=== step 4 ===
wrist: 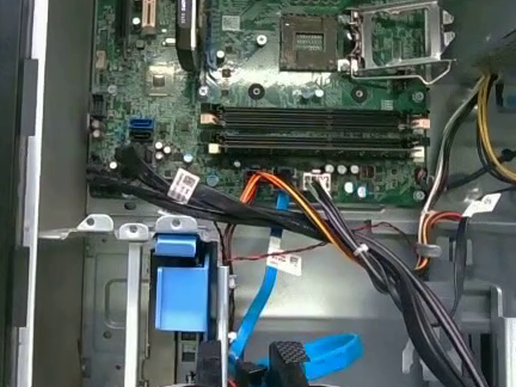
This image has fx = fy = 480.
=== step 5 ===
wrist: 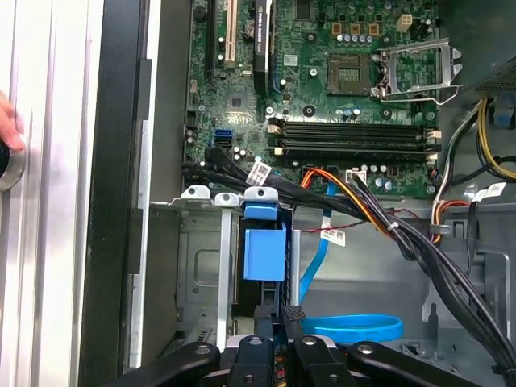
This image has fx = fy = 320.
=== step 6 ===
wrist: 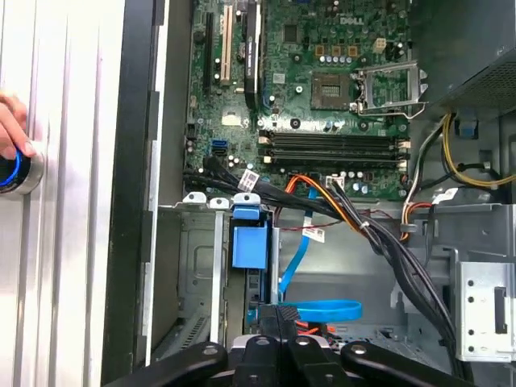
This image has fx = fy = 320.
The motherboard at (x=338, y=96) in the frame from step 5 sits 31.3 centimetres from the camera.
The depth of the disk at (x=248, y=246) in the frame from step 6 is 20.6 centimetres.
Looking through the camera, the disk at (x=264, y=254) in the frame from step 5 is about 16.4 centimetres away.
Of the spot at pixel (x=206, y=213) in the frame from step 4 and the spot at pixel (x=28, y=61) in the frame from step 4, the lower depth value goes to the spot at pixel (x=28, y=61) in the frame from step 4.
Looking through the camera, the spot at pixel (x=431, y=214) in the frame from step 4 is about 33.4 centimetres away.
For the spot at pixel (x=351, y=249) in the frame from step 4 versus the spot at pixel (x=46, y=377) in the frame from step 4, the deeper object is the spot at pixel (x=351, y=249) in the frame from step 4.
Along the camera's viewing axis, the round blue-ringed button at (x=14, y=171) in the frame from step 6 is 34.7 centimetres out.
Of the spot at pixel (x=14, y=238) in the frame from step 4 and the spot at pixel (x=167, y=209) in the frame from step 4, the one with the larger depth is the spot at pixel (x=167, y=209) in the frame from step 4.
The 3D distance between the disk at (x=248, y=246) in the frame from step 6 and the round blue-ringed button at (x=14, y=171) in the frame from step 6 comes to 30.1 centimetres.
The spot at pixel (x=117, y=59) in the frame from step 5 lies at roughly 15.5 centimetres from the camera.
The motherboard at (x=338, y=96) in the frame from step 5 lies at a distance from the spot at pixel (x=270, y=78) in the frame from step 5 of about 7.4 centimetres.
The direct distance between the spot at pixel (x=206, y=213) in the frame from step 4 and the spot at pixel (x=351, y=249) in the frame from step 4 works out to 9.0 centimetres.
